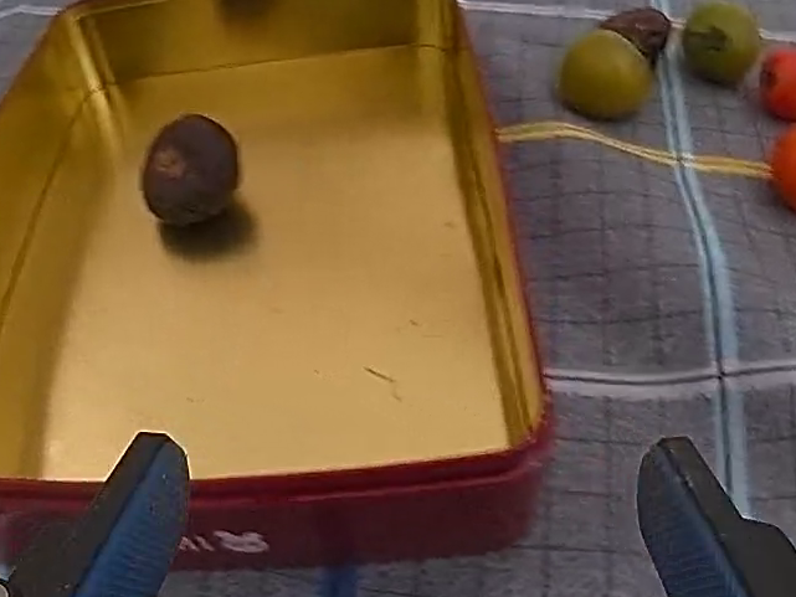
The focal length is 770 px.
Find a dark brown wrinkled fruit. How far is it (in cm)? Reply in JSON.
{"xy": [195, 160], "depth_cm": 26.1}
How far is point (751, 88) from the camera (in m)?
0.313
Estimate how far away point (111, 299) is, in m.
0.251
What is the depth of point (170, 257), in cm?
26.3
